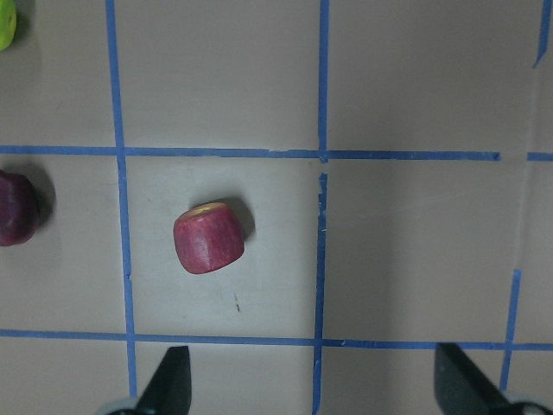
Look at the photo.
If the red apple at (x=208, y=235) is to end up where the maroon apple at (x=18, y=196) is now, must it go left or right in the camera view?
a. left
b. right
=> a
In the camera image, is it false that the maroon apple at (x=18, y=196) isn't on the red apple at (x=208, y=235)'s right?
a. no
b. yes
=> a
